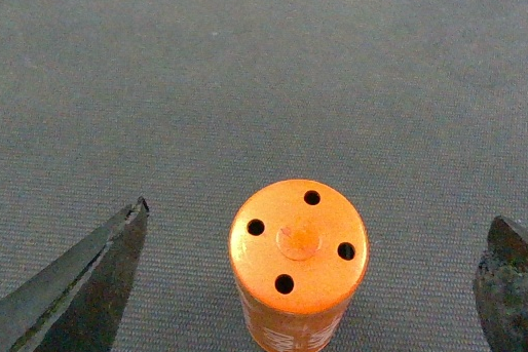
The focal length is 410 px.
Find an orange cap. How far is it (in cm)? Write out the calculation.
Pixel: (298, 263)
Edge pixels: (236, 284), (368, 250)
Apparent size = sqrt((368 - 236)^2 + (284 - 250)^2) = 136 px
Physical size ≈ 4.2 cm
Distance from the camera = focal length * physical size / apparent size = 410 * 4.2 / 136 = 12.7 cm
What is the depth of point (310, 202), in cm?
14.6
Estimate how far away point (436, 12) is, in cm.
35.4
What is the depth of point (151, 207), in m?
0.229
